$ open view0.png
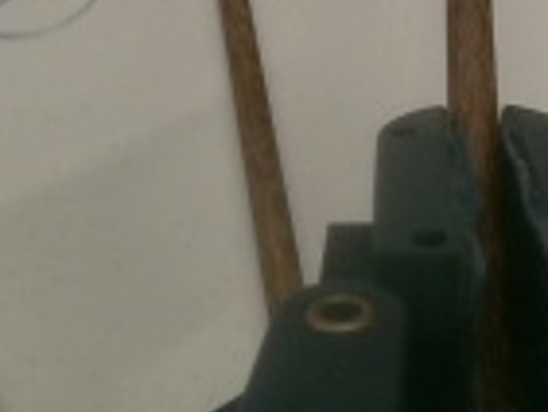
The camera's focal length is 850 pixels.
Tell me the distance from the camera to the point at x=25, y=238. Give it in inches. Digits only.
5.9
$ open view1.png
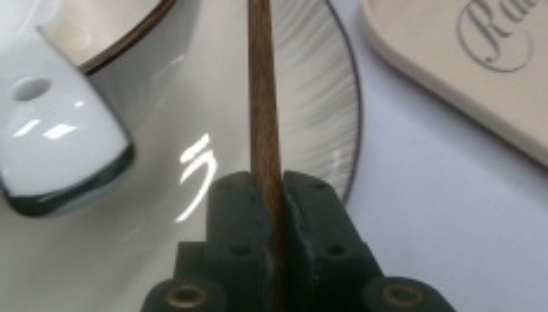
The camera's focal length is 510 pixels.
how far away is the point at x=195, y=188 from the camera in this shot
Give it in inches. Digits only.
6.1
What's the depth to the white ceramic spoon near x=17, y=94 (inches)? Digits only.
2.8
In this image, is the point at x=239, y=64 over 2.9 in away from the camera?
yep
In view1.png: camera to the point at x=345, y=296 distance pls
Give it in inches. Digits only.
3.1
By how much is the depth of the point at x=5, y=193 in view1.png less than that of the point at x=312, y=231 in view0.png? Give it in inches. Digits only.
3.8
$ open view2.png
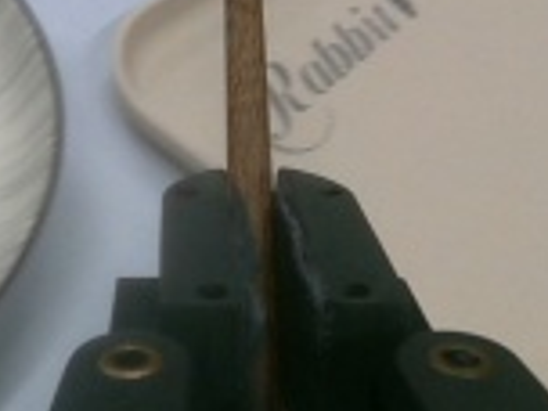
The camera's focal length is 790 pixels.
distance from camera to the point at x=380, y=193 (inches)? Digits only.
9.3
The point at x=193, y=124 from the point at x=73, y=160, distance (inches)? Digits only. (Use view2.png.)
1.5
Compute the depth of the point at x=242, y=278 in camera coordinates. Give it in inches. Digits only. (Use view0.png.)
6.0
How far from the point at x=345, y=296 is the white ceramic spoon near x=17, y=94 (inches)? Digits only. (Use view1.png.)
2.3
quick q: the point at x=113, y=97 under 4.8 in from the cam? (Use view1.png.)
yep
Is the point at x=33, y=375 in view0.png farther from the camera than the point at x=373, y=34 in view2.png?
nope
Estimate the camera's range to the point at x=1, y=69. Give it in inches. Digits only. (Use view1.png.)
3.1
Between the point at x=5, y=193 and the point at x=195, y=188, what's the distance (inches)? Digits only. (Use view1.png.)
3.7
